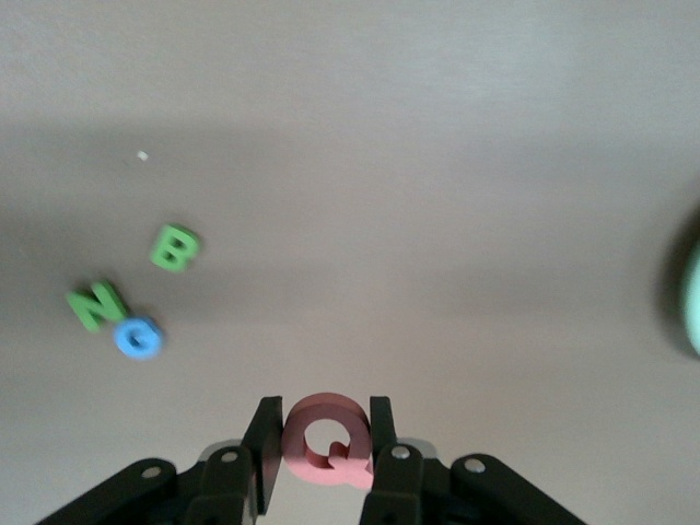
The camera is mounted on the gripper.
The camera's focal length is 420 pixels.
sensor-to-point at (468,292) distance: 0.344 meters.
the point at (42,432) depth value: 0.345 meters.
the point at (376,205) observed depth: 0.308 meters.
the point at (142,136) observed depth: 0.273 meters.
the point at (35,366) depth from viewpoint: 0.323 meters.
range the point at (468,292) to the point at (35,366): 0.344 meters.
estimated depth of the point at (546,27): 0.277 meters.
